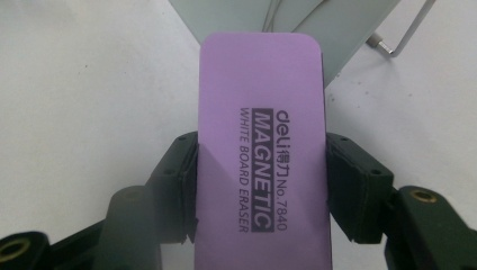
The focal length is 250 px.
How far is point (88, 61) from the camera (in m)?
0.207
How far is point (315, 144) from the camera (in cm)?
8.2
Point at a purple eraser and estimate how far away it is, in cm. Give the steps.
Location: (263, 215)
Edges: (199, 151), (324, 151)
Apparent size = 324 - 199 = 125 px
Physical size ~ 4.2 cm
Distance from the camera = focal length * physical size / apparent size = 250 * 4.2 / 125 = 8.4 cm
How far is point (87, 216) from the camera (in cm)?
15.1
